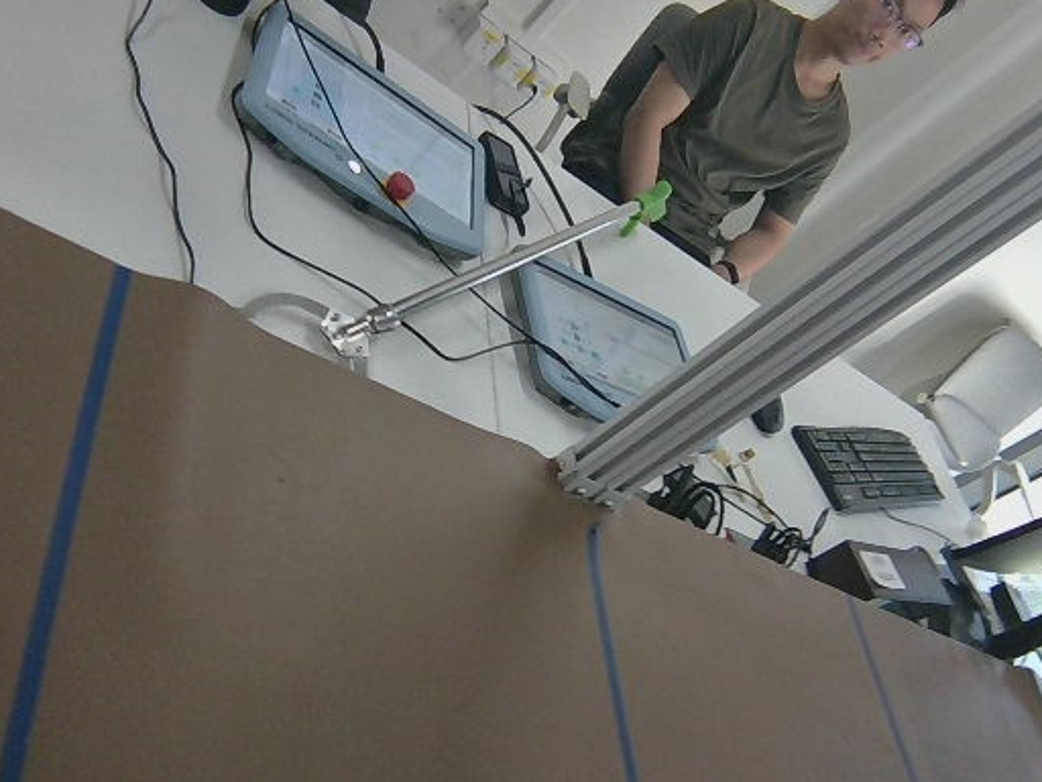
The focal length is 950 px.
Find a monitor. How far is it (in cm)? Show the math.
Pixel: (298, 98)
Opposite edges: (255, 61), (483, 217)
Size in pixels = √((483 - 255)² + (217 - 61)²) = 276 px
True size ≈ 29.6 cm
Distance = focal length × true size / size in pixels = 950 × 29.6 / 276 = 101.9 cm
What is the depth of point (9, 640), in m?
0.437
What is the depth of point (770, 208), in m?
2.143
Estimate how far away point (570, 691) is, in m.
0.665
